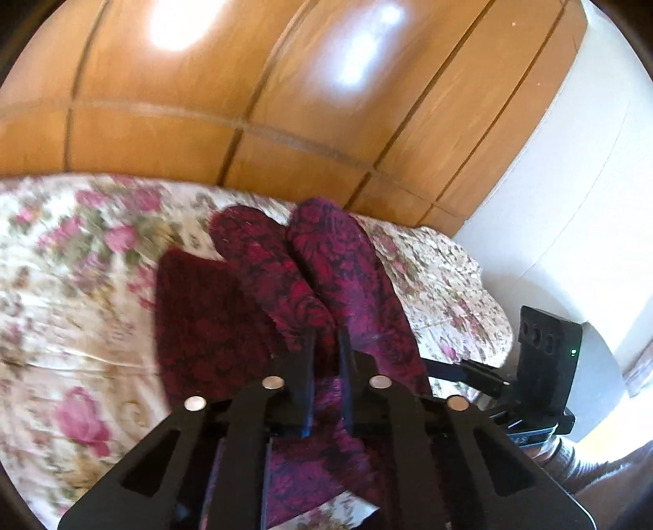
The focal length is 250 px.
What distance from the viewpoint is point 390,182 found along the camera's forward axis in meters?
0.749

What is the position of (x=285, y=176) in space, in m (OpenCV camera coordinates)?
(-0.102, -0.235, 0.585)

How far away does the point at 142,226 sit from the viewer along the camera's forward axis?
29.8cm

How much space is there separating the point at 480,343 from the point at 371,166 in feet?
1.918

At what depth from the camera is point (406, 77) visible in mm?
469

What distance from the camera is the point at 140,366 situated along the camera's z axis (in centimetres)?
18.7

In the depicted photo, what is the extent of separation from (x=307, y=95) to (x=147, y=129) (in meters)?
0.341

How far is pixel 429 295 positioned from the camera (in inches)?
24.48

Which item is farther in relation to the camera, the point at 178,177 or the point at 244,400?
the point at 178,177

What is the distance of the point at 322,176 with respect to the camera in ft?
2.069

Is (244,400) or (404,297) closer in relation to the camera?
(244,400)

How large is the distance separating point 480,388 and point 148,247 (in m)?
0.438

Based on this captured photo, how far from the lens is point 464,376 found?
22.3 cm

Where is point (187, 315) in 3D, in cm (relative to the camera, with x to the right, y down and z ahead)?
(-15.3, 4.8, 24.6)

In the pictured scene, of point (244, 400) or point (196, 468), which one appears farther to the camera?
point (244, 400)

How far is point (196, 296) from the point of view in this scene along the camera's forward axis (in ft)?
0.872

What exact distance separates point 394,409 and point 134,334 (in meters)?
0.266

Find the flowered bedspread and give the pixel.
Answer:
[73, 310]

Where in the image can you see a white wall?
(571,204)
